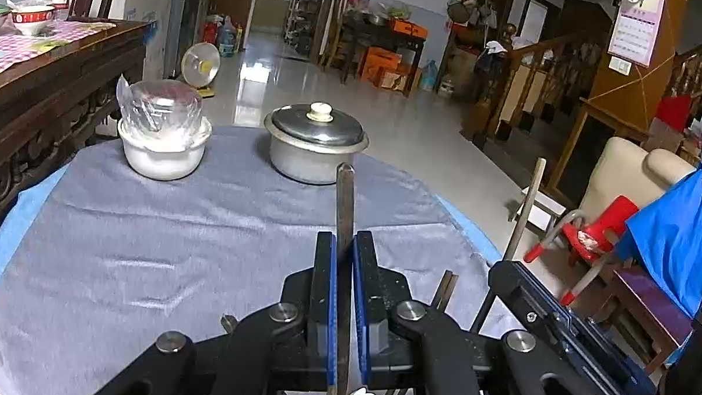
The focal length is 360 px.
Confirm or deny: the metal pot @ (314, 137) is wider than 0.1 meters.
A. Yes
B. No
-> A. Yes
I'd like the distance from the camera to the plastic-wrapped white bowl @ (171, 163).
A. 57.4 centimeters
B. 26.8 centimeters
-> A. 57.4 centimeters
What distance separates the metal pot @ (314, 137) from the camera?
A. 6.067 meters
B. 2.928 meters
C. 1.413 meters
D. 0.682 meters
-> D. 0.682 meters
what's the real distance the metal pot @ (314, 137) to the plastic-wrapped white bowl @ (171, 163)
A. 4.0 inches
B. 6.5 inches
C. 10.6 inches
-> C. 10.6 inches
